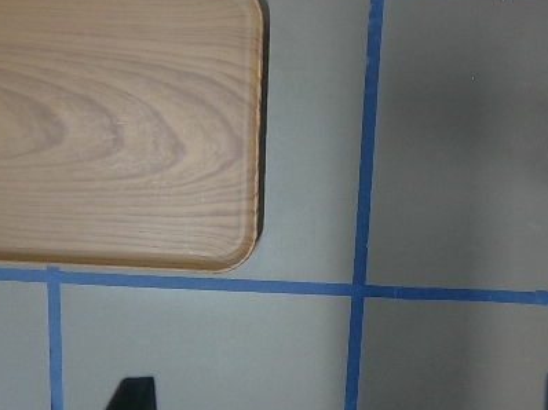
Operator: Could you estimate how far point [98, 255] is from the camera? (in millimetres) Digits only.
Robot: 510
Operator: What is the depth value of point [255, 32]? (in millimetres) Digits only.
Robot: 458
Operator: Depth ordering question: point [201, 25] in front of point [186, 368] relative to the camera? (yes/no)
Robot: Yes.
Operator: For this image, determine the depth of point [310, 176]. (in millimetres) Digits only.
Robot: 486
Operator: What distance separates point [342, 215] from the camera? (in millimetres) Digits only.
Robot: 492
